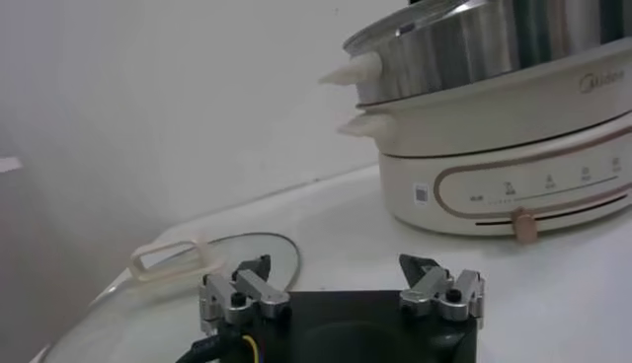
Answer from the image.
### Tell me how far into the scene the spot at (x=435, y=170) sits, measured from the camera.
0.304 m

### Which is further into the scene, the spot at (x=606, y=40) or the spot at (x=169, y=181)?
the spot at (x=169, y=181)

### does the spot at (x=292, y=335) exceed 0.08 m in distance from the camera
yes

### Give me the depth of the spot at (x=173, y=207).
0.703 m

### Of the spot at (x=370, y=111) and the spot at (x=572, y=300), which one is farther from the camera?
the spot at (x=370, y=111)

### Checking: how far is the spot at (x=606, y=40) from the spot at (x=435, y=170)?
0.151 m

